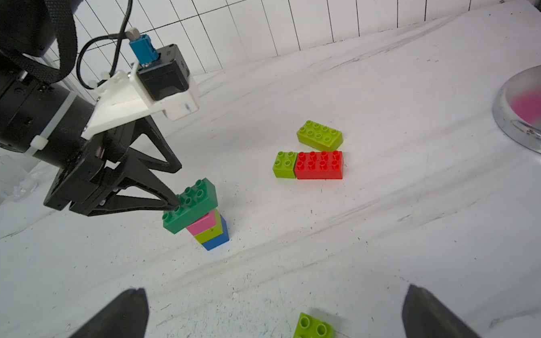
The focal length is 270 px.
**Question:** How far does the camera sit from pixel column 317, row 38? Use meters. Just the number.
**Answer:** 0.600

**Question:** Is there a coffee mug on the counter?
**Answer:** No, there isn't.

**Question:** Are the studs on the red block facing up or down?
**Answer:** Facing up

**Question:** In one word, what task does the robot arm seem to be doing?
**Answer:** Stacking

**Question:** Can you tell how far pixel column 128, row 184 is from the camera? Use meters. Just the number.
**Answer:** 0.239

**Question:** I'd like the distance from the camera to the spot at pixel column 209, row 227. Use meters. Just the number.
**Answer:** 0.340

